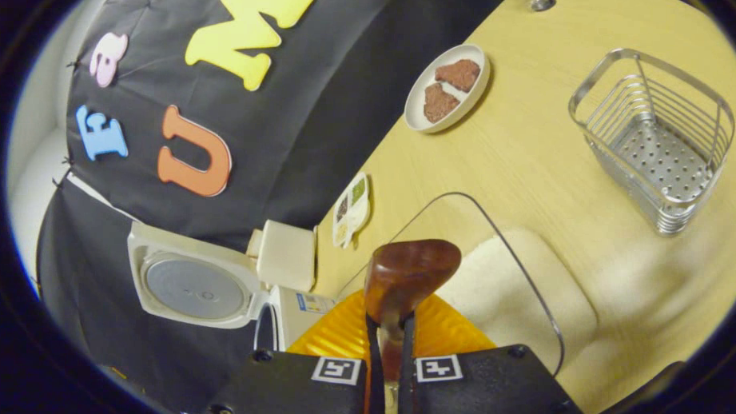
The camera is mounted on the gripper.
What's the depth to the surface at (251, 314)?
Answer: 40.7 centimeters.
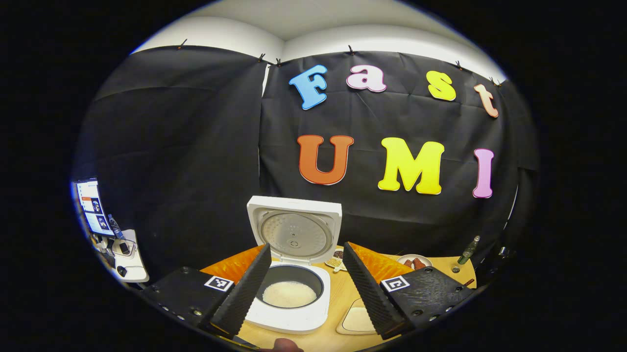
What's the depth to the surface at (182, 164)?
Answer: 59.4 centimeters.
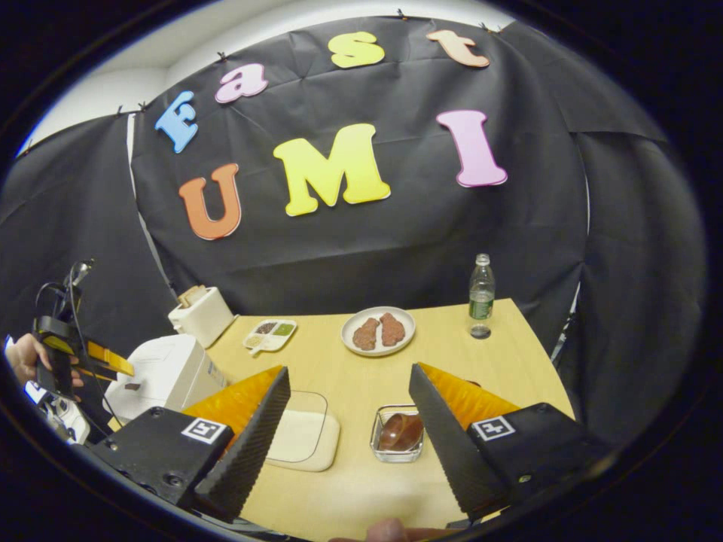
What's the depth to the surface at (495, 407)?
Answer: 8.1 centimeters.
